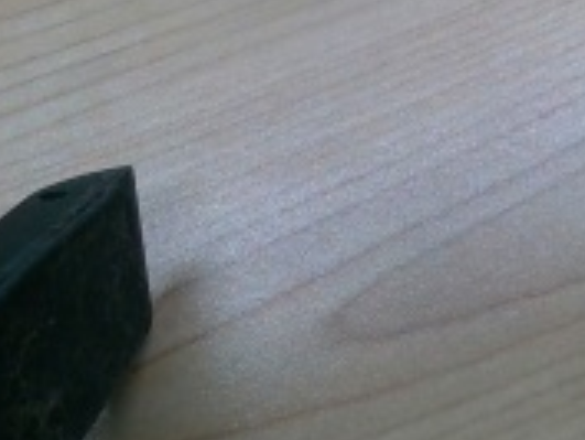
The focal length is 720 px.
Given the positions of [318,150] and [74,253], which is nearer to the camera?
[74,253]

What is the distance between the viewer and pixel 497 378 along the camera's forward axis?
126mm

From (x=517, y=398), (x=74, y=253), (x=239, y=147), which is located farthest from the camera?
(x=239, y=147)

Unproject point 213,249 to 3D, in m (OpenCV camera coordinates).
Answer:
(-0.014, 0.005, 0.140)

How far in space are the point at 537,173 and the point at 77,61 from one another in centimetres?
9.9

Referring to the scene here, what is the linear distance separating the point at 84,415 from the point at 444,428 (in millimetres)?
63

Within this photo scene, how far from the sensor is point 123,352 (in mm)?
99

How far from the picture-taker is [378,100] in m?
0.147

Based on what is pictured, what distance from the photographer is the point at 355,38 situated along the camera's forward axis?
0.153m

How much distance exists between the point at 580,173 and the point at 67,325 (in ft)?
0.328

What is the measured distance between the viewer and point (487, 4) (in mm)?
153

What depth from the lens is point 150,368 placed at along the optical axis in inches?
5.28

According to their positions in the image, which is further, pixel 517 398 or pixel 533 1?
pixel 533 1

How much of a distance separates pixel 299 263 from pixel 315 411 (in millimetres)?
27

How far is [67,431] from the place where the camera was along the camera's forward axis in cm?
8.5

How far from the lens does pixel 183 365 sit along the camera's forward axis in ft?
0.439

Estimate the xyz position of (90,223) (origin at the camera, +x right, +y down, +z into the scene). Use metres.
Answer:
(-0.023, 0.000, 0.087)

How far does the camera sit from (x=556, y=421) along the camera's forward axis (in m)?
0.122

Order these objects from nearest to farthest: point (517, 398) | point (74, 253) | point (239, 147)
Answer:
point (74, 253) < point (517, 398) < point (239, 147)

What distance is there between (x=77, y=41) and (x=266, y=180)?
5.3 centimetres

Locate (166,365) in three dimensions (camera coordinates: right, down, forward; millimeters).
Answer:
(-22, 26, 134)

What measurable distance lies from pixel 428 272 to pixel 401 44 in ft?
0.166

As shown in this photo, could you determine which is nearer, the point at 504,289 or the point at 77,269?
the point at 77,269
